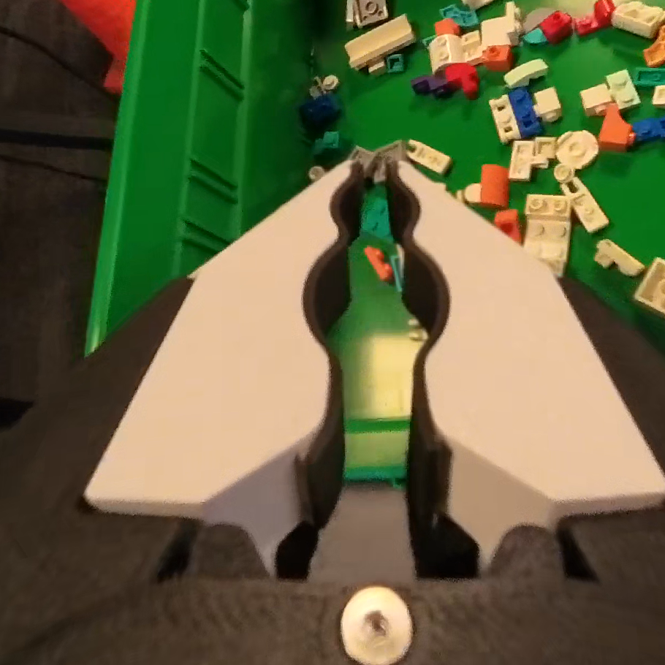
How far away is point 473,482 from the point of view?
72 millimetres

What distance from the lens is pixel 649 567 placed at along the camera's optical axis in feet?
0.20

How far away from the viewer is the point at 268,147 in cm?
24.1

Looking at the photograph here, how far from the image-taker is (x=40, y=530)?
69 mm

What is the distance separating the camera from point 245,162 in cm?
22.5

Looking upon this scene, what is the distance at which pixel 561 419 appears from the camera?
7.4 cm

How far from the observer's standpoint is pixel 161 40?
0.641ft

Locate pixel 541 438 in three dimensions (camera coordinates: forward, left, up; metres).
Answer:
(0.072, -0.026, -0.012)

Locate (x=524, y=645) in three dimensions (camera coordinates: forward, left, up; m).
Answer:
(0.053, -0.017, -0.025)

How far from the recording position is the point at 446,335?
8.5cm

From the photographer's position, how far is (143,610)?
0.06m
